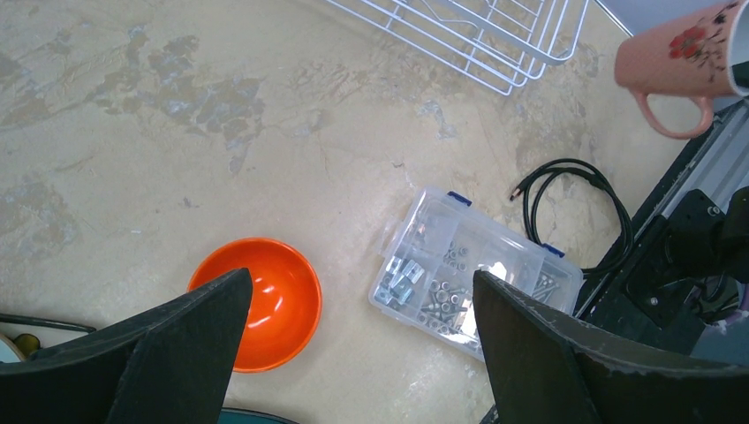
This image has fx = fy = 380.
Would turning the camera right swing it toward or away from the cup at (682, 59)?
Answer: toward
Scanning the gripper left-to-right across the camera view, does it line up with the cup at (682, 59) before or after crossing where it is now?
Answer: after
